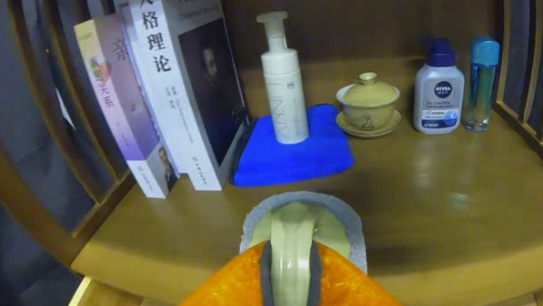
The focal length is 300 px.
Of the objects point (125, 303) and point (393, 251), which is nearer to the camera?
point (393, 251)

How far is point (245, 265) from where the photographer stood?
0.115m

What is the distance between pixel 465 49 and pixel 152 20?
0.406 m

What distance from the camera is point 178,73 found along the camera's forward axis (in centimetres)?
25.7

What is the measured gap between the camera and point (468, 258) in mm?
186

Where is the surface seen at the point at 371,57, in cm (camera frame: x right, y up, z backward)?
(14.0, 15.2, -38.3)

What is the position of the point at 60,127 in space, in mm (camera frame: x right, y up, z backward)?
(-222, 23, -254)

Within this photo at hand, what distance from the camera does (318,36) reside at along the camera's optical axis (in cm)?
37.8

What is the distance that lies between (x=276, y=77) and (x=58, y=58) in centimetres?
24.8

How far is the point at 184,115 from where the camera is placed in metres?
0.283

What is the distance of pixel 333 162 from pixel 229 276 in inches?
8.88

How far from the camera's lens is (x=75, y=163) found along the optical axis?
27.4cm

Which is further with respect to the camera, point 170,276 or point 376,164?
point 376,164

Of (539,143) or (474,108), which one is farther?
(474,108)

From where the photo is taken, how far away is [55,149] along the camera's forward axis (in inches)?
10.75

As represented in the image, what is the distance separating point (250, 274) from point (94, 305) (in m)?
0.263

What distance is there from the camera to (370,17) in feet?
1.139

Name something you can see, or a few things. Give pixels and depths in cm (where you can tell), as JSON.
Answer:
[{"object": "blue cloth", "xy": [295, 156], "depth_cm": 32.5}, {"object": "clear blue-capped bottle", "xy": [481, 83]}, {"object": "white pump bottle", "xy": [284, 83], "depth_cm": 32.4}, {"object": "wooden countertop", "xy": [472, 215], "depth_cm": 22.2}, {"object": "saucer", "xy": [373, 134], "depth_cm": 35.0}]
